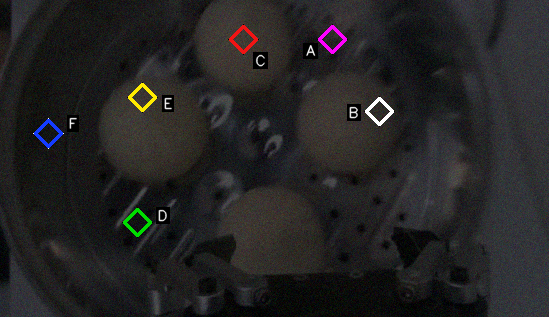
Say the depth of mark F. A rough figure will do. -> about 27 cm
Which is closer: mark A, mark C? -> mark C
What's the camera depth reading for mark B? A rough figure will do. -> about 26 cm
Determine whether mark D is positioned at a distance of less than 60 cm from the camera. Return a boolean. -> true
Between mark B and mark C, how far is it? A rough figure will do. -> about 11 cm
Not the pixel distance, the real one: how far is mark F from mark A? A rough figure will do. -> about 23 cm
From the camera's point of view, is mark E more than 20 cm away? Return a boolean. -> true
